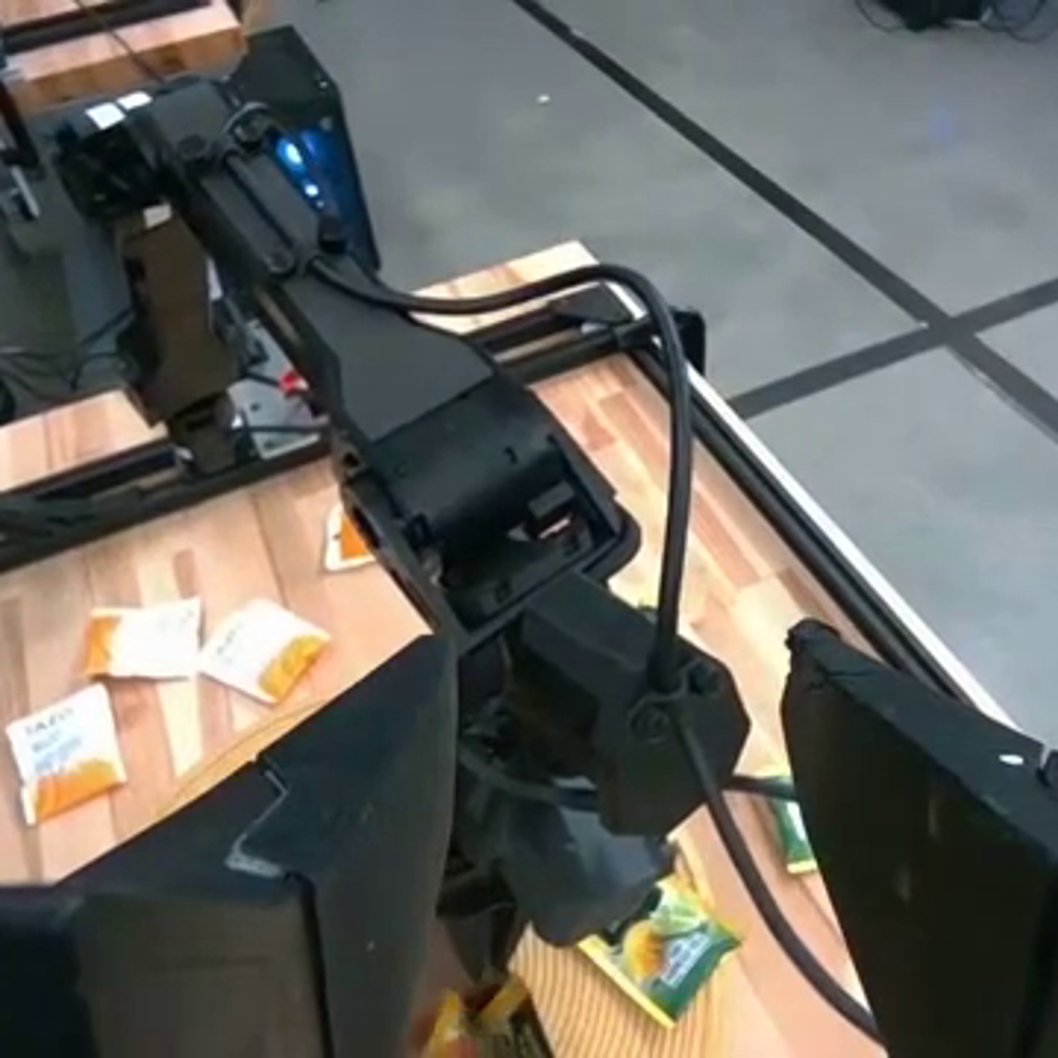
### Do you know how wide the orange tea packet at (66, 747) is? Answer in mm. No need to be exact.
63

